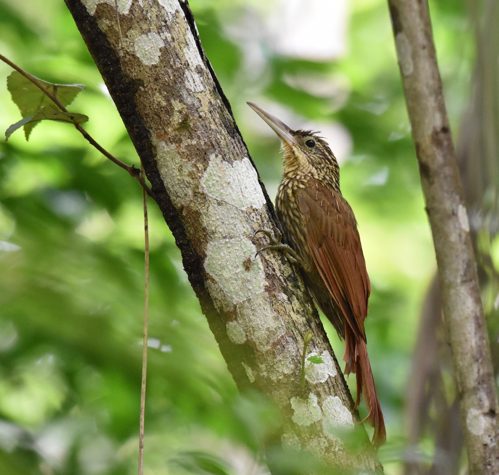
**Question:** distance the green leaf located at column 45, row 115 and the bird located at column 327, row 249
Measure in cm. A rough figure will do.
**Answer:** 21

**Question:** Based on this photo, what's the distance between point column 197, row 179 and point column 497, row 281 (cm)? A rough figure will do.
**Answer:** 21

**Question:** Would you say the green leaf located at column 45, row 115 or the bird is farther from the camera?
**Answer:** bird

**Question:** Is point column 344, row 247 or is point column 206, row 188 the farther one from the camera?
**Answer:** point column 344, row 247

**Question:** Depth reading at point column 197, row 179 (cm)? A rough figure will do.
**Answer:** 43

